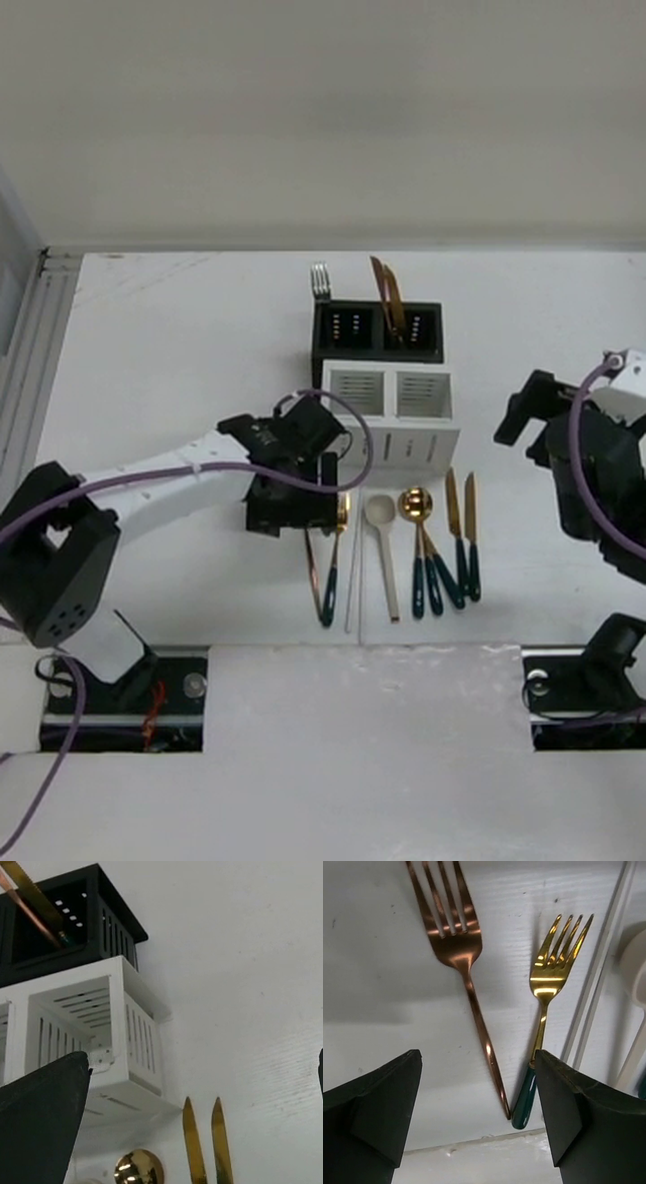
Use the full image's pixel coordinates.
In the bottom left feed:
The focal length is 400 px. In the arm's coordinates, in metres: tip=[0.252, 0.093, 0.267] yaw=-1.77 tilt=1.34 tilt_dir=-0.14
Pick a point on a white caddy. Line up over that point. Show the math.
White caddy: at (54, 1038)
Where the gripper would land: (279, 1142)
Error right in the image ≈ -0.186 m
Error up in the image ≈ 0.086 m
Image right, in the arm's axes = (cos(yaw), sin(yaw)) = (cos(-1.77), sin(-1.77)) = (-0.198, -0.980)
Image up, in the arm's axes = (-sin(yaw), cos(yaw)) = (0.980, -0.198)
Move = error right × image right + error up × image up = -0.186 × (-0.198, -0.980) + 0.086 × (0.980, -0.198) = (0.121, 0.165) m
New position = tip + move = (0.252, 0.093) + (0.121, 0.165) = (0.373, 0.258) m
Length of the move = √(0.121² + 0.165²) = 0.205 m
Lined up to begin with (within 0.02 m)? 0.205 ≥ 0.02, so no
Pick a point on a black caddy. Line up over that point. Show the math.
Black caddy: at (116, 925)
Where the gripper would land: (279, 1142)
Error right in the image ≈ -0.141 m
Error up in the image ≈ 0.210 m
Image right, in the arm's axes = (cos(yaw), sin(yaw)) = (cos(-1.77), sin(-1.77)) = (-0.198, -0.980)
Image up, in the arm's axes = (-sin(yaw), cos(yaw)) = (0.980, -0.198)
Move = error right × image right + error up × image up = -0.141 × (-0.198, -0.980) + 0.210 × (0.980, -0.198) = (0.234, 0.097) m
New position = tip + move = (0.252, 0.093) + (0.234, 0.097) = (0.486, 0.190) m
Length of the move = √(0.234² + 0.097²) = 0.253 m
Lined up to begin with (within 0.02 m)? 0.253 ≥ 0.02, so no
